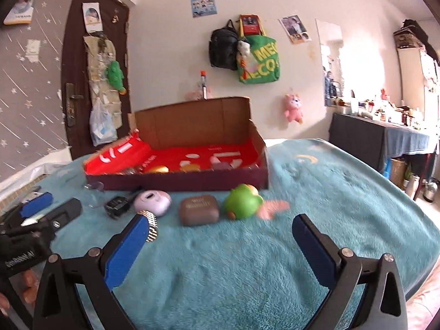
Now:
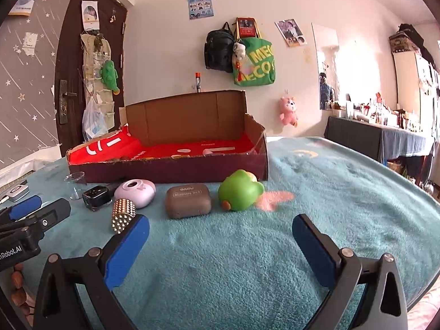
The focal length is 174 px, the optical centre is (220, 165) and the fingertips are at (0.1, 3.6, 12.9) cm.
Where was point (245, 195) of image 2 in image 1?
[246, 207]
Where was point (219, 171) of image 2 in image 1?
[225, 181]
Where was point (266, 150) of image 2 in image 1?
[267, 164]
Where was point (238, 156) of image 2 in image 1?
[241, 170]
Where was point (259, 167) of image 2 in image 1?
[261, 179]
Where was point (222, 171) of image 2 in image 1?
[228, 182]
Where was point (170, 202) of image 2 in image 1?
[185, 213]
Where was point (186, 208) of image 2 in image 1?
[197, 218]
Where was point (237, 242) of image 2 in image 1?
[239, 246]
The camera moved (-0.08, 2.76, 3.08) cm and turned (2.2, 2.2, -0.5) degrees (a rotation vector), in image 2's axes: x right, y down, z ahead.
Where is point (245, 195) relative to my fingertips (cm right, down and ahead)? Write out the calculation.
Match in image 1: (246, 207)
Lens distortion: small
Corrected for the turn = (246, 207) rotated by (-2.2, -2.2, 0.5) degrees = (239, 214)
Disparity in y = 214 - 195 = 19 px
Pixels from centre = 214 - 165 = 49 px
Depth = (focal length × move down - pixels from centre × move ahead) / disparity = (174 × 2.76 - 49 × 3.08) / 19 = (480.24 - 150.92) / 19 = 329.32 / 19 = 17.3 cm
Right of the camera = (x - centre x) × depth / focal length = (245 - 220) × 17.3 / 174 = 2.5 cm
Down from the camera = (y - centre y) × depth / focal length = (195 - 165) × 17.3 / 174 = 3.0 cm
From the fingertips = (right, down, depth) - fingertips = (2.5, 3.0, 17.3) - (0.1, 3.6, 12.9) = (2.4, -0.6, 4.4) cm
Between the fingers? no
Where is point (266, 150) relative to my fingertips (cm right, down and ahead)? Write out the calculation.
Match in image 1: (267, 164)
Lens distortion: small
Corrected for the turn = (267, 164) rotated by (-2.2, -2.2, 0.5) degrees = (260, 171)
Disparity in y = 171 - 150 = 21 px
Pixels from centre = 171 - 165 = 6 px
Depth = (focal length × move down - pixels from centre × move ahead) / disparity = (174 × 2.76 - 6 × 3.08) / 21 = (480.24 - 18.48) / 21 = 461.76 / 21 = 22.0 cm
Right of the camera ≈ 6.0 cm
Down from the camera ≈ -2.0 cm
From the fingertips = (right, down, depth) - fingertips = (6.0, -2.0, 22.0) - (0.1, 3.6, 12.9) = (5.9, -5.6, 9.1) cm
Between the fingers? no
